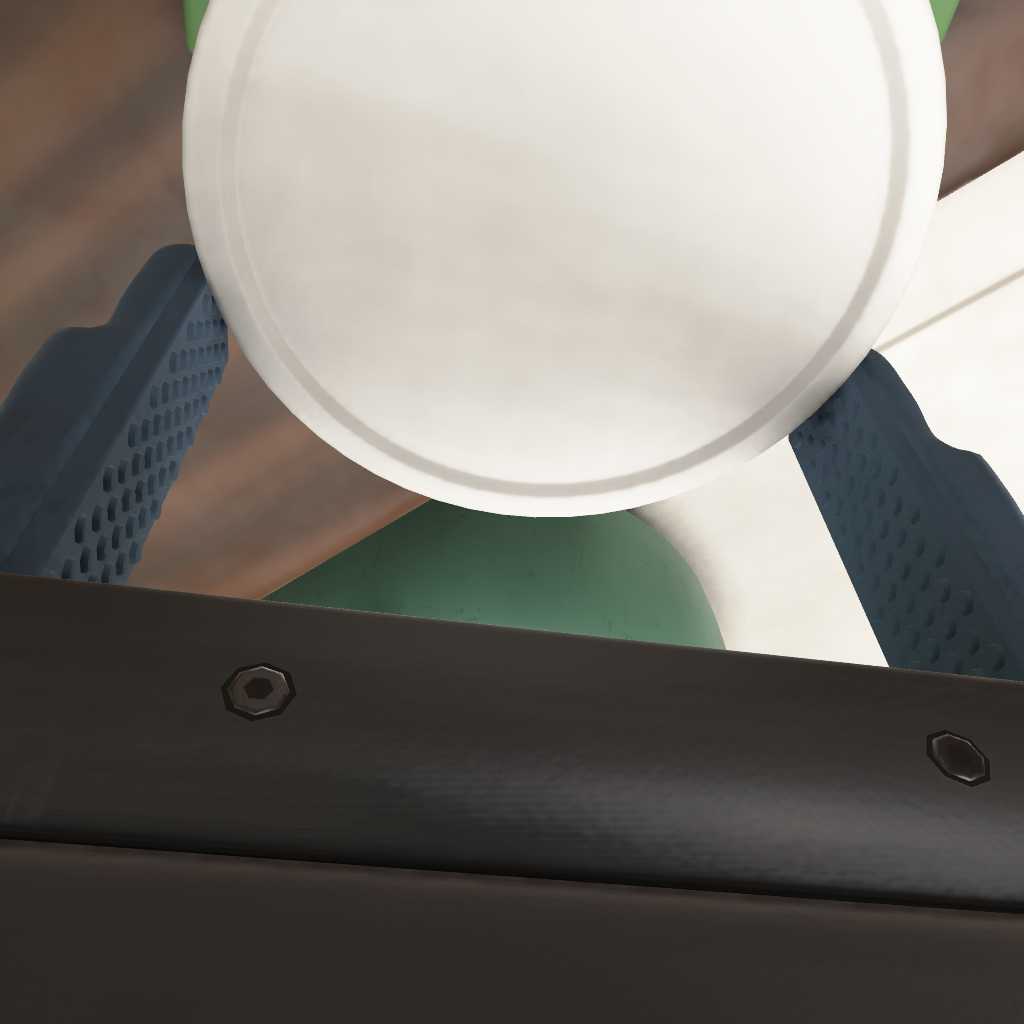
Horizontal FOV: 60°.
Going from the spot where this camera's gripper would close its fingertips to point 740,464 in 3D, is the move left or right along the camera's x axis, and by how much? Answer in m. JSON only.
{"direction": "right", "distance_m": 0.036}

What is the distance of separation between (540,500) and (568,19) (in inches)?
2.91

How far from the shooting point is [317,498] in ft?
1.27

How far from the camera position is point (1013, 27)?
0.28 m

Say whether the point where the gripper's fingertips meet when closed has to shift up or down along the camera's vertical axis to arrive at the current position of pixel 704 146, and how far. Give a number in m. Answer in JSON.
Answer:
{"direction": "up", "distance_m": 0.022}

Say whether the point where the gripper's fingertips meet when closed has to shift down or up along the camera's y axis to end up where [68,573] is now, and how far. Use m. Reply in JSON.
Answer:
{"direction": "down", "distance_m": 0.033}

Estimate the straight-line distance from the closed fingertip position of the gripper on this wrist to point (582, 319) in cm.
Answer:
1.7

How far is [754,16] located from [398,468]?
0.08 meters

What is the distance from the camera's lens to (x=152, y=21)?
272 millimetres

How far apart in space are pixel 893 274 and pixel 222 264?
9.7 cm

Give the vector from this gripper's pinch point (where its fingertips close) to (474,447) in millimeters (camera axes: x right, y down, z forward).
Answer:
(-9, 16, 0)

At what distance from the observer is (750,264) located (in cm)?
13.0

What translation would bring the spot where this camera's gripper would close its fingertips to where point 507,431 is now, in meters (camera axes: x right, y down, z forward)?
(-0.003, 0.014, -0.002)

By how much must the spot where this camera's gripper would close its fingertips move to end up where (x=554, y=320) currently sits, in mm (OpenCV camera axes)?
(4, -2, -15)

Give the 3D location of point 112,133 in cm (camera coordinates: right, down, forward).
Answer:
(-13.1, -12.4, 29.2)

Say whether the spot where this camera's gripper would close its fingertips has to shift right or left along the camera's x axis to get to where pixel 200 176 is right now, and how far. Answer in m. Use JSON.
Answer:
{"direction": "left", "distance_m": 0.044}

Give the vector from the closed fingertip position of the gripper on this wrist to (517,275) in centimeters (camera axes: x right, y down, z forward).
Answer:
(-0.2, -0.8, -1.9)

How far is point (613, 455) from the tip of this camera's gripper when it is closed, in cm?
2.3

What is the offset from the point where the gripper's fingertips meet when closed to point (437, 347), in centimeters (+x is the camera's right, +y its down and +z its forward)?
(-1.4, 0.2, -1.2)

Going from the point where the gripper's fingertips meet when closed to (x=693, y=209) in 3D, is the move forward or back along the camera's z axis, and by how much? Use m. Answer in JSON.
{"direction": "back", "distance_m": 0.025}
